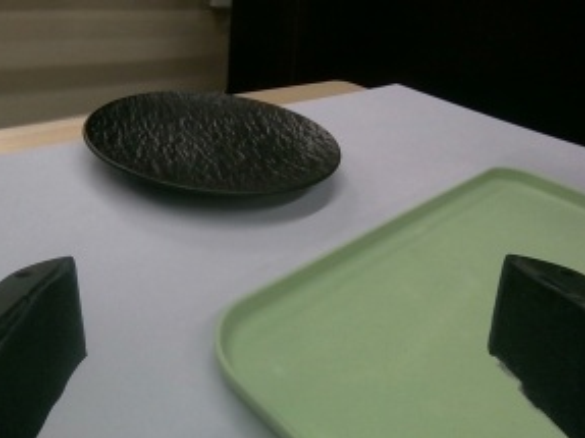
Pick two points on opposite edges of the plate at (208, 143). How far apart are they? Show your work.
Actual size ≈ 20.3 cm
Edges: (83, 136), (340, 152)
Apparent size = sqrt((340 - 83)^2 + (152 - 136)^2) = 257 px
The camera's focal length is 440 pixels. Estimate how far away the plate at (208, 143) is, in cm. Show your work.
Depth = focal length * actual size / apparent size = 440 * 20.3 / 257 = 34.8 cm
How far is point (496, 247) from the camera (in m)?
0.314
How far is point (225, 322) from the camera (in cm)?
20.4
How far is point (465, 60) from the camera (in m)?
1.134
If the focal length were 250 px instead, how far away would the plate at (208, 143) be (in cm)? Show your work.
Depth = focal length * actual size / apparent size = 250 * 20.3 / 257 = 19.7 cm
